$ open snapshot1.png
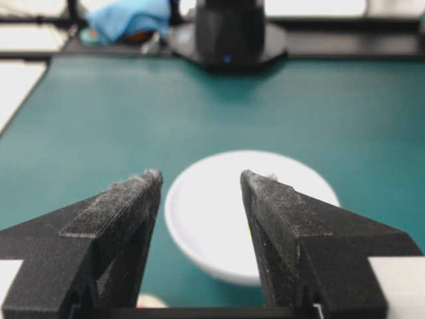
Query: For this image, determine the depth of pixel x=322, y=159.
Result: roughly 548 millimeters
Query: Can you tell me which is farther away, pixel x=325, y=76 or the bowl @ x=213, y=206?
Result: pixel x=325, y=76
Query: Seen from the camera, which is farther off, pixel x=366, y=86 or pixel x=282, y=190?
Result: pixel x=366, y=86
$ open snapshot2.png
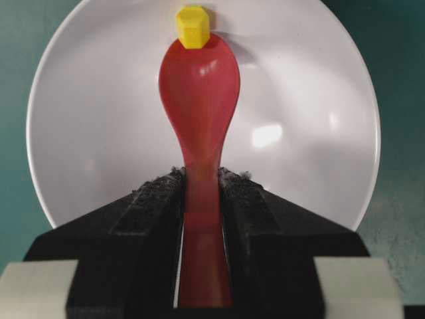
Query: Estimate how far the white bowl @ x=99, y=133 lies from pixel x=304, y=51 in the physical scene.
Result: roughly 112 millimeters
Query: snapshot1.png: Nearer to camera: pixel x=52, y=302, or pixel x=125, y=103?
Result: pixel x=52, y=302
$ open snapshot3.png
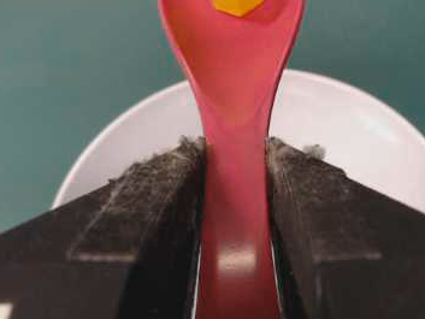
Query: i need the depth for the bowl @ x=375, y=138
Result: roughly 326 millimeters
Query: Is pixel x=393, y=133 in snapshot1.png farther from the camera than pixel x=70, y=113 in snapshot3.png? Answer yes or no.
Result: yes
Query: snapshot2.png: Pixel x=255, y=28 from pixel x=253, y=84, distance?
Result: roughly 39 millimeters
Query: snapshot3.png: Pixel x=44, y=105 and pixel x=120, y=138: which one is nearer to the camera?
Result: pixel x=120, y=138
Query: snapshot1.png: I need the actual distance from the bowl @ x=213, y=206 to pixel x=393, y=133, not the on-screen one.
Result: roughly 304 millimeters
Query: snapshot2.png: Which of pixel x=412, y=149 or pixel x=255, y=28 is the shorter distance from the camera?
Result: pixel x=255, y=28
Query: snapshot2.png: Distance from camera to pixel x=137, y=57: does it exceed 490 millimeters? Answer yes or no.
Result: no
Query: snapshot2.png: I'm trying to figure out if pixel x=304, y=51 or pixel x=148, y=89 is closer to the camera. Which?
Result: pixel x=304, y=51
